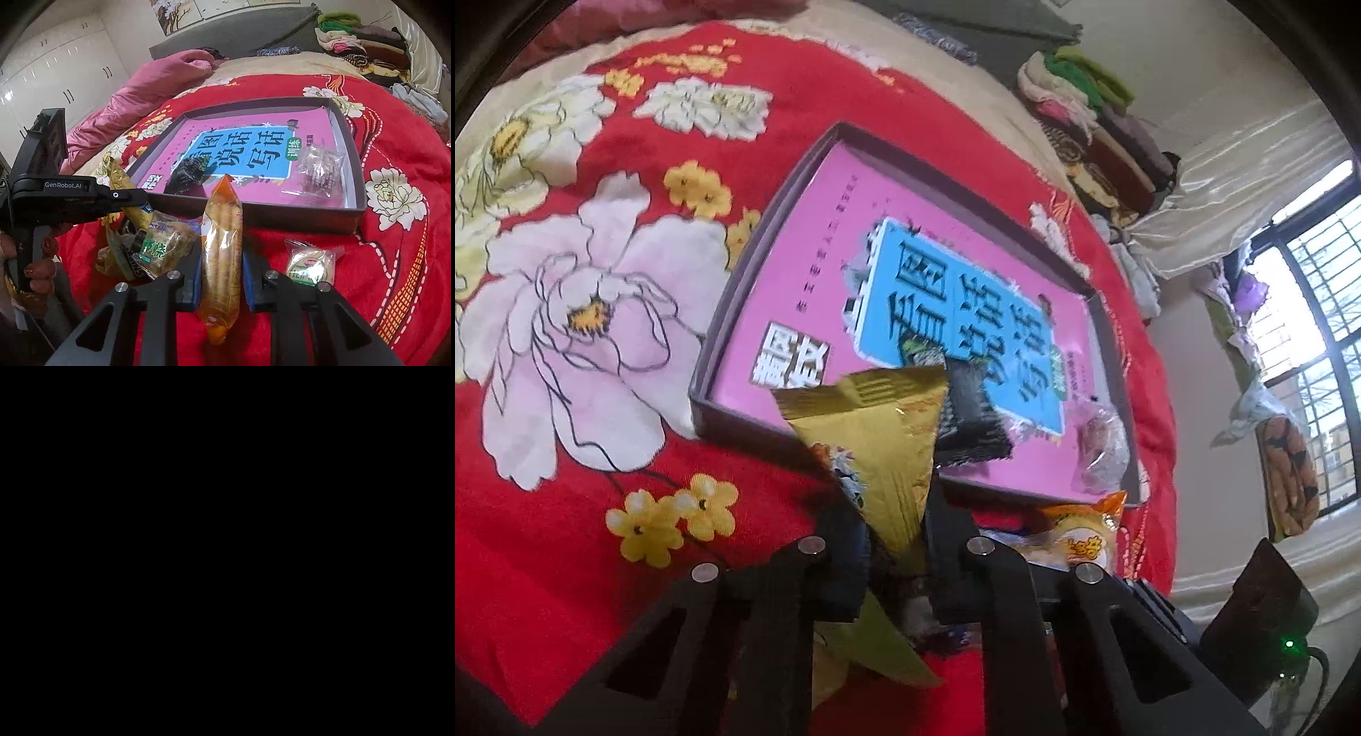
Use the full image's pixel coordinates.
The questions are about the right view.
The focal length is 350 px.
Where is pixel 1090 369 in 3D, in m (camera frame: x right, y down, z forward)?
(0.172, 0.000, 0.300)

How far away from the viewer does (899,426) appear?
7.6 cm

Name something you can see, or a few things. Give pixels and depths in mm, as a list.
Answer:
- gold packet (876,435): 77 mm

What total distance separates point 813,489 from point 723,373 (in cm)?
5.9

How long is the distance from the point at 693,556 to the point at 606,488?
3.9cm

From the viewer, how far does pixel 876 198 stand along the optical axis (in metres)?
0.23

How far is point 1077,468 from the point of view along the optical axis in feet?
0.76

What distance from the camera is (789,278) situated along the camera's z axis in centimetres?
16.5

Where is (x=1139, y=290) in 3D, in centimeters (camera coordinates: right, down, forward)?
(96.9, -33.7, 121.6)

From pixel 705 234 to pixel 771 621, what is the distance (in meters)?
0.16

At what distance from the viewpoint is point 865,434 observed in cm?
7.6

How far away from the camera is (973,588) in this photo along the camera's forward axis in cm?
6.2

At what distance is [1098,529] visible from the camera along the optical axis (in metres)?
0.15

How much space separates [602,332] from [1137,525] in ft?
1.37

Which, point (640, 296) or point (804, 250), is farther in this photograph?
point (804, 250)

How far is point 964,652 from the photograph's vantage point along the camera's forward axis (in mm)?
138

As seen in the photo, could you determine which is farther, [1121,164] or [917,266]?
[1121,164]

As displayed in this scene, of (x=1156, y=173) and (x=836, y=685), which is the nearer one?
(x=836, y=685)
